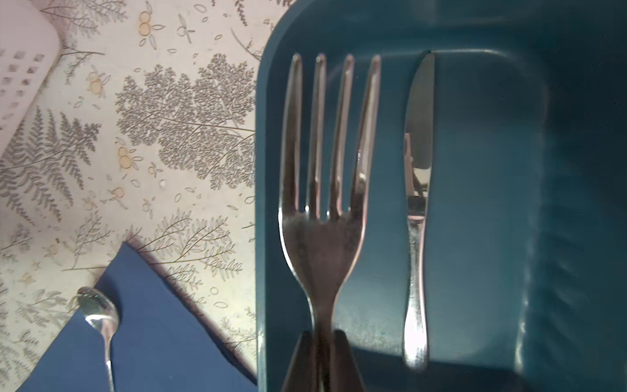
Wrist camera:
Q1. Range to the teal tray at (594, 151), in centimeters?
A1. About 13.3cm

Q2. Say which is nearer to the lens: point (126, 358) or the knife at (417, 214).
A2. The knife at (417, 214)

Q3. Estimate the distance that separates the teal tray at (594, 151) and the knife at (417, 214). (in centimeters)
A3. About 9.1cm

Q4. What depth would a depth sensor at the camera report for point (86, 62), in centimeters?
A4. About 23.9cm

